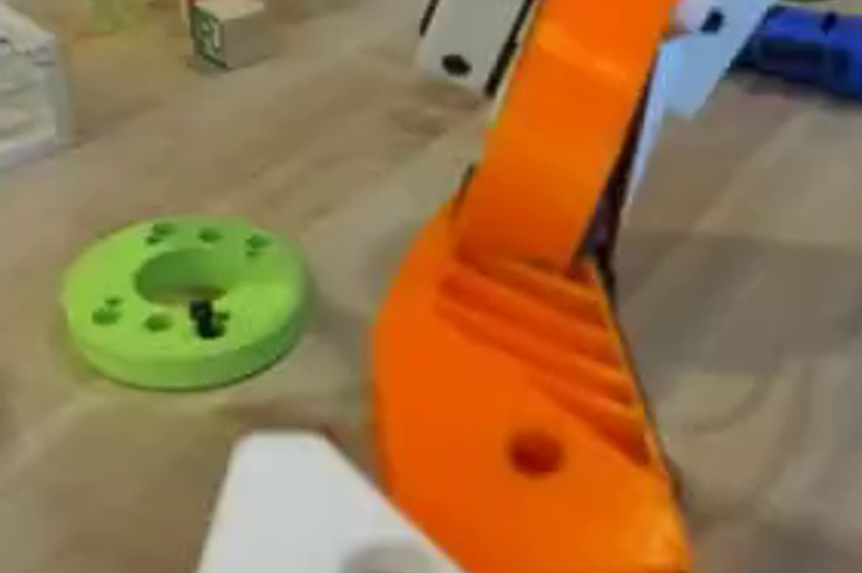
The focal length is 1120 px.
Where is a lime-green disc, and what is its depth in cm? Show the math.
Location: (188, 286)
Edge pixels: (62, 303), (305, 303)
Apparent size = 305 - 62 = 243 px
Actual size ≈ 8.6 cm
Depth = focal length · actual size / apparent size = 1120 · 8.6 / 243 = 39.6 cm
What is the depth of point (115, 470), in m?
0.369
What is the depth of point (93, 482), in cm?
36.3
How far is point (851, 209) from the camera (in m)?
0.543
